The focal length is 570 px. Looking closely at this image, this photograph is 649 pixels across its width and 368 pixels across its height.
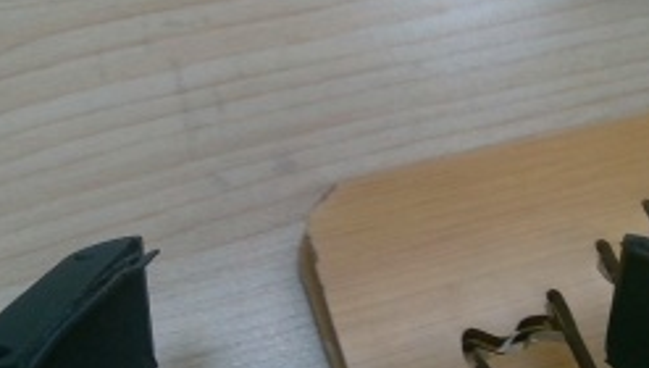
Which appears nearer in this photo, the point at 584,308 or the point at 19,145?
the point at 584,308

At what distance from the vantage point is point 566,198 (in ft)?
0.414

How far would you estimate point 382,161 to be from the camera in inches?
5.52

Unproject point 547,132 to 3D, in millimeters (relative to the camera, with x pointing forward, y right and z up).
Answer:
(147, 57, 13)

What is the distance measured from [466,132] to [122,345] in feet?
0.326

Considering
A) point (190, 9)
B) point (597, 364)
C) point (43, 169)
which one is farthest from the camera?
point (190, 9)

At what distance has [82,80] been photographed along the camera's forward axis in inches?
5.89

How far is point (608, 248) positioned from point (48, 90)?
138 millimetres

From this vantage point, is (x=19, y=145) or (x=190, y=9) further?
(x=190, y=9)

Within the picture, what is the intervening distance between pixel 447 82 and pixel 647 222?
0.060 metres

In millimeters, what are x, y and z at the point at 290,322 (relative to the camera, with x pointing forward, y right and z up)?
(118, -7, -29)

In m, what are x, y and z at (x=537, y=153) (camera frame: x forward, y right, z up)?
(0.134, 0.050, 0.007)

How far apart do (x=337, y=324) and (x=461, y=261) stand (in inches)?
1.16

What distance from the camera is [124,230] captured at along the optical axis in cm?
12.8

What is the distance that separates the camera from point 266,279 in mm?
122

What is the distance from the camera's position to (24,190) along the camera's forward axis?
13.2 centimetres

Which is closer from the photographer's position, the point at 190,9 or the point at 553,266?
the point at 553,266

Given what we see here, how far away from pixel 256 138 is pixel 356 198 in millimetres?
31

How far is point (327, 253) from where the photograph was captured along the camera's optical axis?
0.119 m

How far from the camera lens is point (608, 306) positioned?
0.370 ft

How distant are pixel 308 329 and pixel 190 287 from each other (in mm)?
27

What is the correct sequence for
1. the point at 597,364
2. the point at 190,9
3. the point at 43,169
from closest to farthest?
the point at 597,364
the point at 43,169
the point at 190,9

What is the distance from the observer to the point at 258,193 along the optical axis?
0.134 metres
